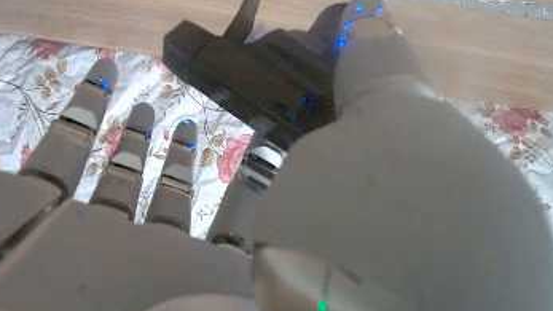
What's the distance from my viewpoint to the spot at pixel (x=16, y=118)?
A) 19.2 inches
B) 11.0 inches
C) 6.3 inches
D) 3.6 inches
A
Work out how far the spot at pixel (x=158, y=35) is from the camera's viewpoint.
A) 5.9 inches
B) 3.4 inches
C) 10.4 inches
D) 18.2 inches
D
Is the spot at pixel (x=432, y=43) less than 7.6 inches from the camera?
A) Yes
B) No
B
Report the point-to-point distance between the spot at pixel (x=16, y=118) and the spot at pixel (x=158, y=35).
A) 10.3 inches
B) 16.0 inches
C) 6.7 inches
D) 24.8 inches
A
